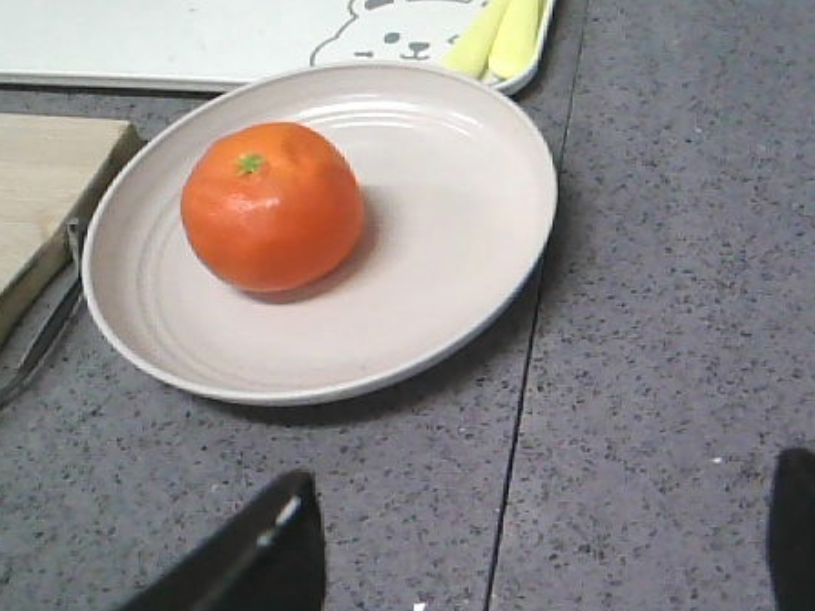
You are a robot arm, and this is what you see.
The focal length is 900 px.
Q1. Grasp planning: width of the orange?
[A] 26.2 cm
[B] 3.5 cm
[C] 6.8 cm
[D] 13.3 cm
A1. C

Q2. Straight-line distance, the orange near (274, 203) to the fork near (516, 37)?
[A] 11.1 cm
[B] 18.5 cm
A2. B

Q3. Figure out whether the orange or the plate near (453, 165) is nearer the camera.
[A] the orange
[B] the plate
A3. A

